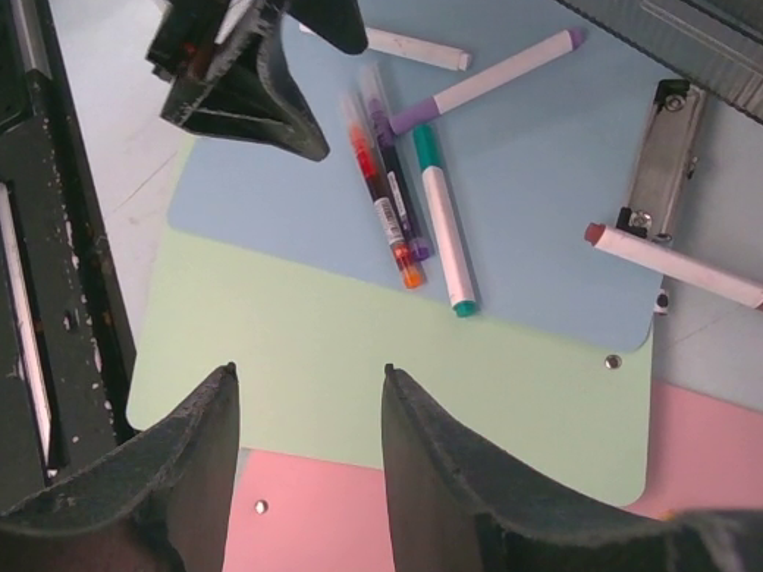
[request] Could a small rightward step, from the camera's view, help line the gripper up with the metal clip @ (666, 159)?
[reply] Yes.
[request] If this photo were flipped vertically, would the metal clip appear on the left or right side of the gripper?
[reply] Right.
